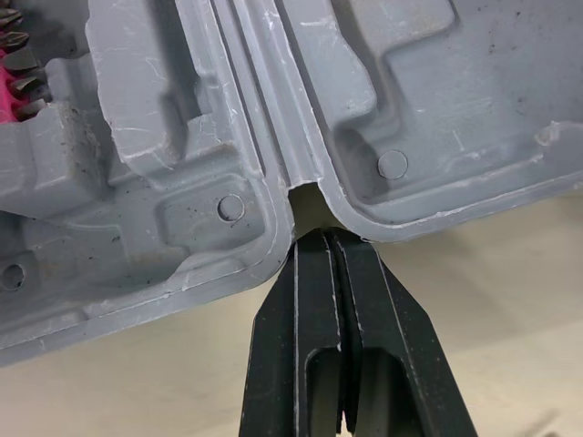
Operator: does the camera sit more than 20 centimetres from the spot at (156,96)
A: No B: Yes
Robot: A
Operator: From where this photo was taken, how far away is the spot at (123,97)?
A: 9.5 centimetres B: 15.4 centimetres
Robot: A
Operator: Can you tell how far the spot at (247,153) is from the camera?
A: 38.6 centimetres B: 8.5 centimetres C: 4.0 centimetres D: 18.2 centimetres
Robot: B
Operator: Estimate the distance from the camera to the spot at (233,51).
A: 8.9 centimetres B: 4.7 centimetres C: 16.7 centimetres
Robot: A
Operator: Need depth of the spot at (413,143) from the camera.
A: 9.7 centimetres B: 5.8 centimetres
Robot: A
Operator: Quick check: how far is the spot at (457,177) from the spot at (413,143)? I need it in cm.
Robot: 1.6 centimetres
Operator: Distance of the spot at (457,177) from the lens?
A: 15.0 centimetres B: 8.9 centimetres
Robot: B
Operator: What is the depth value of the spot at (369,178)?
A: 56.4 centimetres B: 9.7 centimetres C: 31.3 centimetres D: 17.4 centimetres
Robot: B
